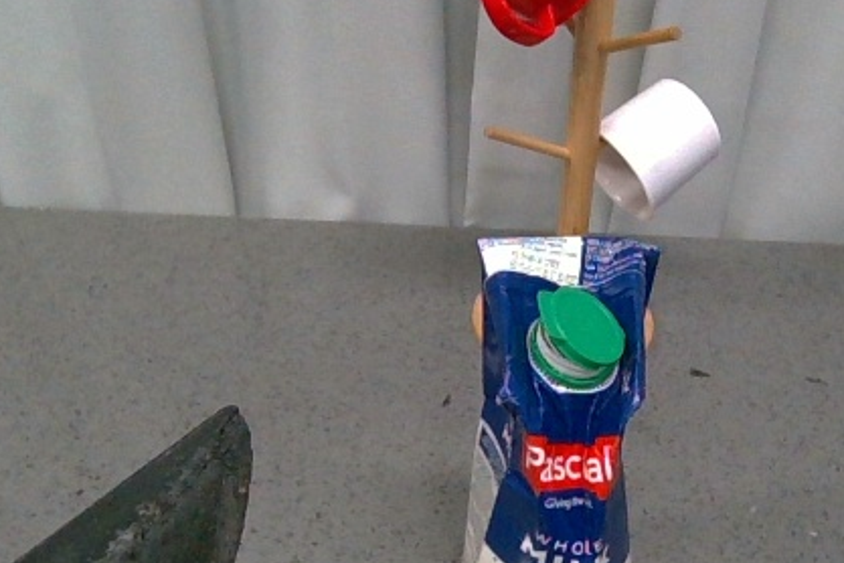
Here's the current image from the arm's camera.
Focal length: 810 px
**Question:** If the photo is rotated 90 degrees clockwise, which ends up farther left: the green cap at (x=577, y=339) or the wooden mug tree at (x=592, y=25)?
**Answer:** The green cap.

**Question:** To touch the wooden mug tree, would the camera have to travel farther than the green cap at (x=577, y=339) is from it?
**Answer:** Yes.

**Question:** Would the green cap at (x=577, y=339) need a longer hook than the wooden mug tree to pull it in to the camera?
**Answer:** No.

